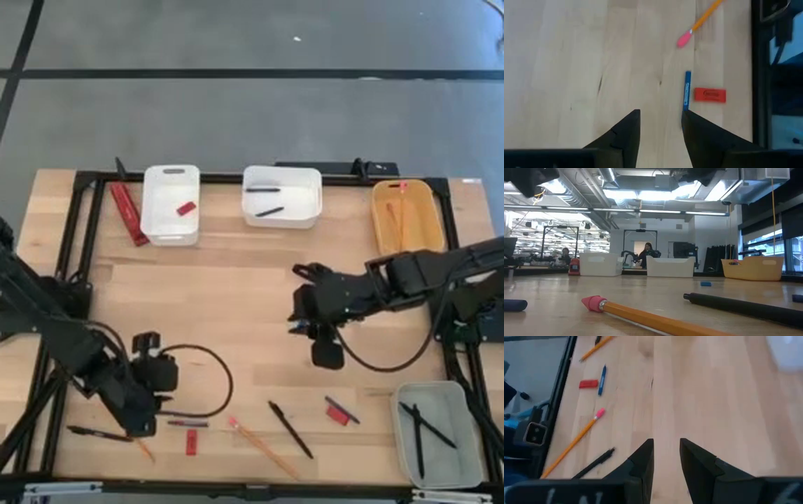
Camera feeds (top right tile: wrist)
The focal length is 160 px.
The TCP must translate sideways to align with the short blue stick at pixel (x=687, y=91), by 51 mm right.
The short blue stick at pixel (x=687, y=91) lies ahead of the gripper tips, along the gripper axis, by 126 mm.
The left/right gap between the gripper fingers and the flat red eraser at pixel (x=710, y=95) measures 84 mm right.
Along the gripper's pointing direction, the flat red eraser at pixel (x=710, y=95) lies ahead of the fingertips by 124 mm.
